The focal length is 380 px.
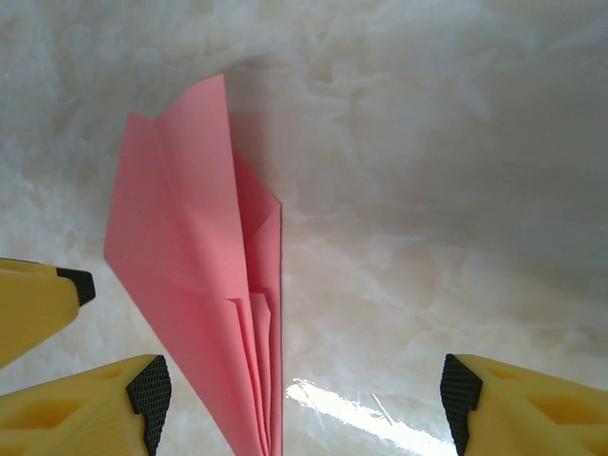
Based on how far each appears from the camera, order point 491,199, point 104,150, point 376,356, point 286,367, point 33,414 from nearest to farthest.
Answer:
point 33,414
point 491,199
point 376,356
point 286,367
point 104,150

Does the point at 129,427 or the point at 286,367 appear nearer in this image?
the point at 129,427

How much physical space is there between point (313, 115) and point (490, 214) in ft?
0.288

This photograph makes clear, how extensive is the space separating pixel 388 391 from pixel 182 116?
0.157m

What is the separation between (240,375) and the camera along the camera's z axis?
0.177m

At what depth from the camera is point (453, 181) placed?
0.141 meters

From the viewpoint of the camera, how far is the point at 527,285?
128mm

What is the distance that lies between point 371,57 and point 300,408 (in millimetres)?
161

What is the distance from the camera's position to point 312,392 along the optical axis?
0.170 m

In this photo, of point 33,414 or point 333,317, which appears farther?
point 333,317

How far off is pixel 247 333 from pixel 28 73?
1.039 feet

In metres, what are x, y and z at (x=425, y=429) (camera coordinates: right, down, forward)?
(0.047, 0.077, 0.144)

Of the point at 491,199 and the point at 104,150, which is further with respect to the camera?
the point at 104,150

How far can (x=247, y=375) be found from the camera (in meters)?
0.176

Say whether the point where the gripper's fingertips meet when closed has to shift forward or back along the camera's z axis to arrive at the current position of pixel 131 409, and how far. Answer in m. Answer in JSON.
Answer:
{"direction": "back", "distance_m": 0.017}

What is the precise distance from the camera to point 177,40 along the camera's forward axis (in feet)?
0.729

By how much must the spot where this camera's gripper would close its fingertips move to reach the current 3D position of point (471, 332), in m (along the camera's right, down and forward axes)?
(0.061, 0.002, 0.043)

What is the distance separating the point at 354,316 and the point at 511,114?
0.098 meters

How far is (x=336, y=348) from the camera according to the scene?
0.540ft

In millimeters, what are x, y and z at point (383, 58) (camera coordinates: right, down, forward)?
(33, -73, 156)

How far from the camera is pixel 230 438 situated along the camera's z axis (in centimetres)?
18.1

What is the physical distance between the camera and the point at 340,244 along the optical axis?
0.164m

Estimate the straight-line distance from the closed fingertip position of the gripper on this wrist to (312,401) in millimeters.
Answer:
88

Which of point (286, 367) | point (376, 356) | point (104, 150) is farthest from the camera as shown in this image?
point (104, 150)

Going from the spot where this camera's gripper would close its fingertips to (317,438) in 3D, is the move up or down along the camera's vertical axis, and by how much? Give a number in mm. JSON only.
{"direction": "down", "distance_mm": 58}

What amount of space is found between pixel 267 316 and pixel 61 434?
0.121 meters

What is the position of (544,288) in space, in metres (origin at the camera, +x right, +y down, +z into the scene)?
(0.081, 0.019, 0.125)
